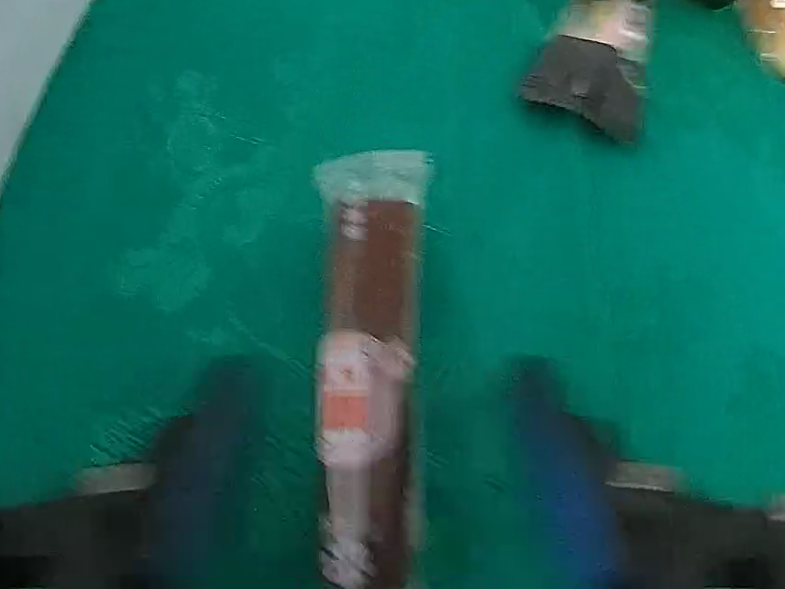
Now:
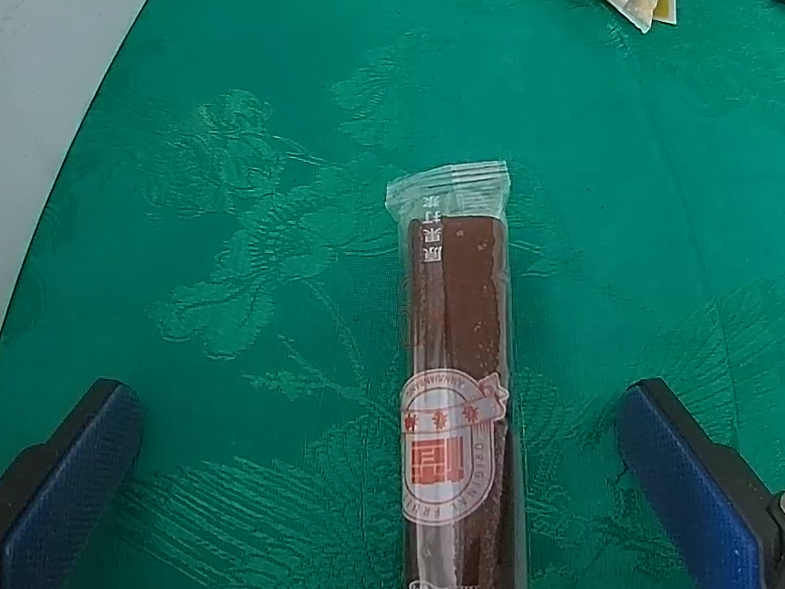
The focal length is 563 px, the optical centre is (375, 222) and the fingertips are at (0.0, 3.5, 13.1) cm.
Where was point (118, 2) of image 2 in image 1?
out of view
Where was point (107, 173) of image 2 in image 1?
[65, 141]
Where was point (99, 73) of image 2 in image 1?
[61, 45]
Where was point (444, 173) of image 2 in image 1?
[367, 159]
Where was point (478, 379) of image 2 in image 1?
[385, 343]
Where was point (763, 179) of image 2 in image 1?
[670, 175]
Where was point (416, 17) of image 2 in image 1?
[359, 6]
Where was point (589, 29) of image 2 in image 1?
[521, 25]
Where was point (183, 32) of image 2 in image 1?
[141, 8]
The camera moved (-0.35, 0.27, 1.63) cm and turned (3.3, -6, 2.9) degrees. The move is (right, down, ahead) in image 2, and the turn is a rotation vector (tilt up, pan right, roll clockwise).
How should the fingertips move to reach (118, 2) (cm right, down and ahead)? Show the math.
Same point in image 1: out of view, so can't triangulate
Depth ≈ 17.8 cm
Right of the camera ≈ -9.4 cm
Down from the camera ≈ -8.0 cm
Offset = (right, down, depth) - fingertips = (-9.4, -8.0, 17.8) - (0.0, 3.5, 13.1) = (-9.4, -11.5, 4.7) cm
Between the fingers? no
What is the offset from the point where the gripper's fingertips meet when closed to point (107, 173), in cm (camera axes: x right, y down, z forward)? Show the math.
Same point in image 1: (65, 141)
Lens distortion: too large to triangulate
Depth ≈ 15.0 cm
Right of the camera ≈ -7.8 cm
Down from the camera ≈ -1.4 cm
Offset = (right, down, depth) - fingertips = (-7.8, -1.4, 15.0) - (0.0, 3.5, 13.1) = (-7.8, -4.9, 1.9) cm
Between the fingers? no
